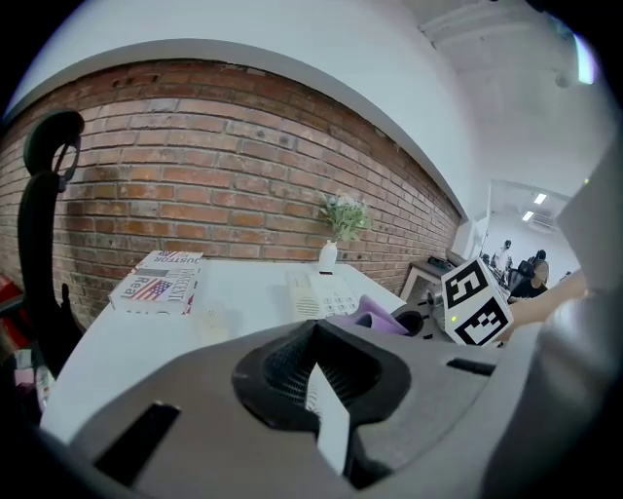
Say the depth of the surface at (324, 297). 30.4 cm
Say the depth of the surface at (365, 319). 18.8 cm
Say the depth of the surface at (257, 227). 50.2 cm
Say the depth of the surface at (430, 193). 96.5 cm
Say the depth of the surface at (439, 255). 145.5 cm
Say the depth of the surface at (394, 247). 91.3 cm
